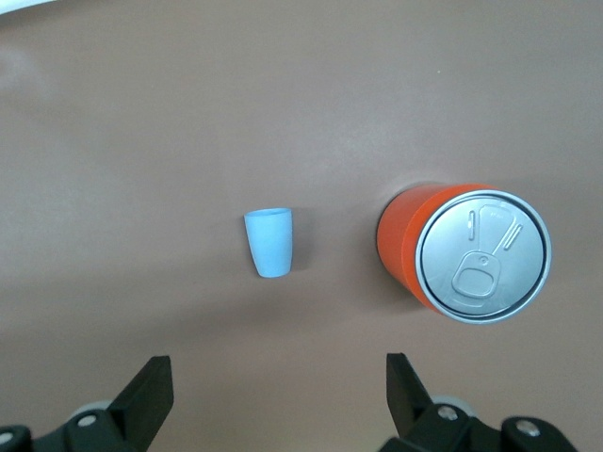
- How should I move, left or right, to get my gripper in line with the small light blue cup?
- Left.
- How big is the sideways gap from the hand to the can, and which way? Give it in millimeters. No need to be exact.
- 210 mm to the right.
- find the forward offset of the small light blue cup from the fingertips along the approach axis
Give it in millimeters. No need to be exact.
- 413 mm.
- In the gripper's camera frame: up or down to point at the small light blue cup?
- Up.
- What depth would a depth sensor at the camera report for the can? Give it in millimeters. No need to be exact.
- 440 mm.
